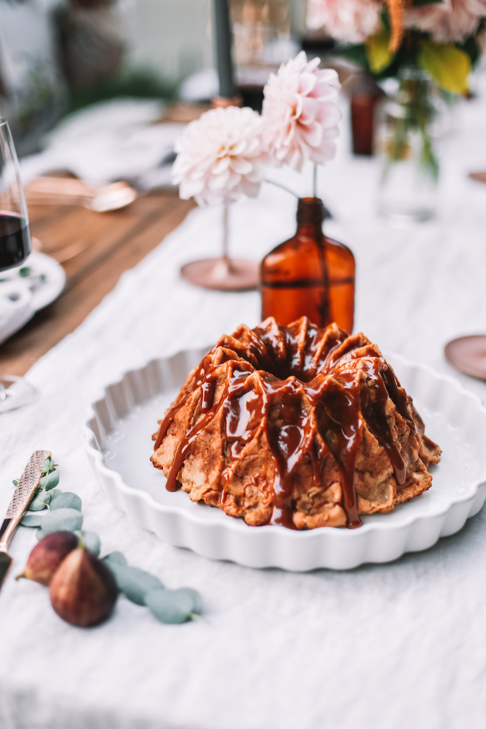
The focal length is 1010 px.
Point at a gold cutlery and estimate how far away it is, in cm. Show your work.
Position in the image: (79, 194)
Edge pixels: (25, 189), (135, 197)
Size in pixels = √((135 − 25)² + (197 − 189)²) = 110 px
Actual size ≈ 15.0 cm
Depth = focal length × actual size / size in pixels = 1010 × 15.0 / 110 = 137.7 cm
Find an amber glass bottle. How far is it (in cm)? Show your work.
Position in the image: (309, 274)
Edge pixels: (307, 197), (313, 323)
Size in pixels = √((313 − 307)² + (323 − 197)²) = 126 px
Actual size ≈ 11.3 cm
Depth = focal length × actual size / size in pixels = 1010 × 11.3 / 126 = 90.6 cm
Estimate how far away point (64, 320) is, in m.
1.044
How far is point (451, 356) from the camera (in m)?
0.948
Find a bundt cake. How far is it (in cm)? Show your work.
Position in the image: (295, 429)
Edge pixels: (161, 420), (439, 448)
Size in pixels = √((439 − 161)² + (448 − 420)²) = 279 px
Actual size ≈ 20.4 cm
Depth = focal length × actual size / size in pixels = 1010 × 20.4 / 279 = 73.8 cm
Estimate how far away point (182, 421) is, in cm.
77.5
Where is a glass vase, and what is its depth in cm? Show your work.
Position in the image: (409, 150)
Edge pixels: (406, 221), (412, 69)
Size in pixels = √((412 − 406)² + (221 − 69)²) = 152 px
Actual size ≈ 18.5 cm
Depth = focal length × actual size / size in pixels = 1010 × 18.5 / 152 = 122.9 cm
